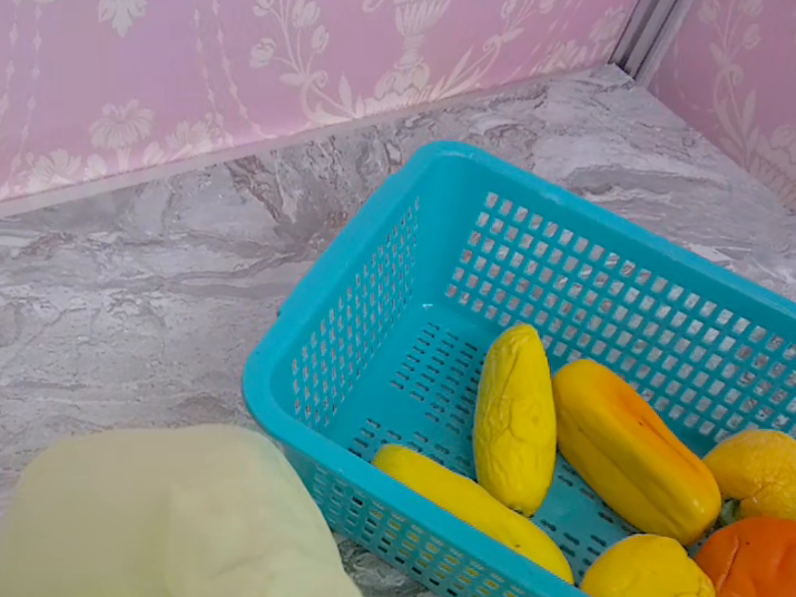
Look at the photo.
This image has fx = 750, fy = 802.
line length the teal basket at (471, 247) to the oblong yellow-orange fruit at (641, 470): 176 mm.
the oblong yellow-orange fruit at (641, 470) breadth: 56 mm.
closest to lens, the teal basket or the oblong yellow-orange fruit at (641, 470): The oblong yellow-orange fruit.
